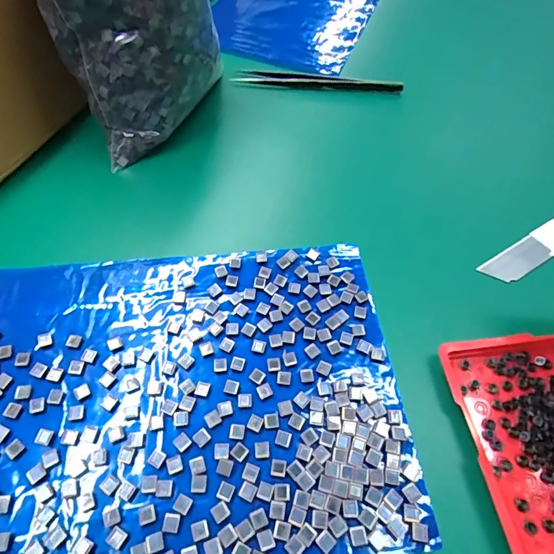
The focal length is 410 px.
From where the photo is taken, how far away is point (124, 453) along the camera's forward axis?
6.85 inches

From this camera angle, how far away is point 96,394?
0.189 meters

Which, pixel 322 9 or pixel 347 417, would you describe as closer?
pixel 347 417

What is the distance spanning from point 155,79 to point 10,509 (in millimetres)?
228

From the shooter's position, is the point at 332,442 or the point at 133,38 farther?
the point at 133,38

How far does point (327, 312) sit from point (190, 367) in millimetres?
75

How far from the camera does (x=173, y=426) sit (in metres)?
0.181

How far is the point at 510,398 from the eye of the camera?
0.630ft

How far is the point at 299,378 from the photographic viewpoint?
0.638ft

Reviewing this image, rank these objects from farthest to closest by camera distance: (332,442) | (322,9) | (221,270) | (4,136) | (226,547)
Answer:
(322,9)
(4,136)
(221,270)
(332,442)
(226,547)

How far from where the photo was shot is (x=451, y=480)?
0.176 m

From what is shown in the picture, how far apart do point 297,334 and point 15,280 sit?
154mm

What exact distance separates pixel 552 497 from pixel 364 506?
79mm

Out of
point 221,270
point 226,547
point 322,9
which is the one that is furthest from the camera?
point 322,9

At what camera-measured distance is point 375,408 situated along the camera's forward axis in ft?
0.614

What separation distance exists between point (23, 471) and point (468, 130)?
679 millimetres

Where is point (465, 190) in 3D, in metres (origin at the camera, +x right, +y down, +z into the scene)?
(0.303, -0.139, 0.661)

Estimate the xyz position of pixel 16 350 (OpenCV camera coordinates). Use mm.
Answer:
(-126, 36, 199)

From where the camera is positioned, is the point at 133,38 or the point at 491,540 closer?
the point at 491,540

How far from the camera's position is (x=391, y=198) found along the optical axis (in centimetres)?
60.0

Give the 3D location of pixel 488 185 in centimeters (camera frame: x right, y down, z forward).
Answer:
(33.8, -14.6, 65.6)

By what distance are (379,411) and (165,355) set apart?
4.12 inches

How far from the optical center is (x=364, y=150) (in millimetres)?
523
